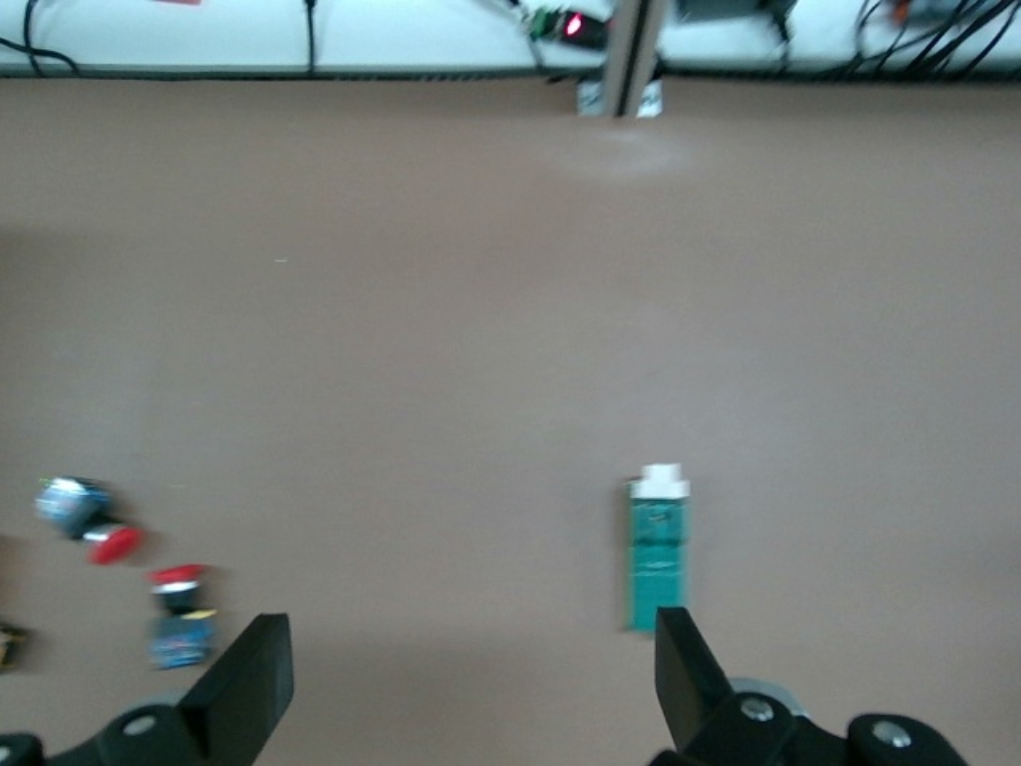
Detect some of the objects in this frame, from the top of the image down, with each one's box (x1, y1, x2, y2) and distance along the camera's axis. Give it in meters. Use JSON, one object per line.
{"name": "blue bottle with red cap", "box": [35, 477, 144, 565], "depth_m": 0.519}
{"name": "blue bottle with red cap", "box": [148, 563, 215, 669], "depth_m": 0.499}

